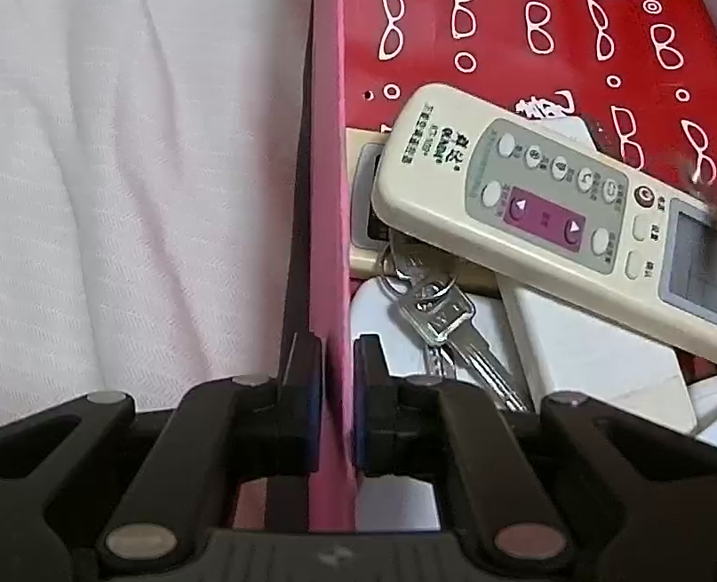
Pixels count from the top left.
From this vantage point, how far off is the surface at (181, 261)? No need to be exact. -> It's about 25 centimetres away.
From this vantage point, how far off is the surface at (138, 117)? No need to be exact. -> It's about 27 centimetres away.
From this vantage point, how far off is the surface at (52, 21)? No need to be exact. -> It's about 29 centimetres away.
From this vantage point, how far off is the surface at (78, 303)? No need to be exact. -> It's about 24 centimetres away.
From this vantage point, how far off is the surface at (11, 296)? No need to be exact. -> It's about 24 centimetres away.
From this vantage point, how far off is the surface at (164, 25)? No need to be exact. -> It's about 29 centimetres away.
